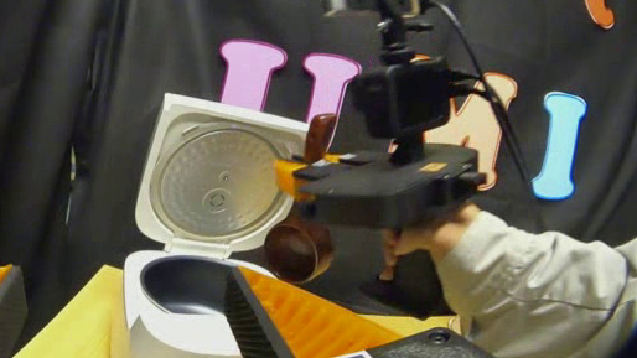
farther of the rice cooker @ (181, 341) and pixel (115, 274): Pixel (115, 274)
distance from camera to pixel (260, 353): 113 millimetres
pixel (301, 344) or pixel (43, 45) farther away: Pixel (43, 45)
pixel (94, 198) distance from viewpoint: 783 millimetres
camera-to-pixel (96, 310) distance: 551 millimetres
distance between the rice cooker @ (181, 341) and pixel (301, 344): 290 millimetres
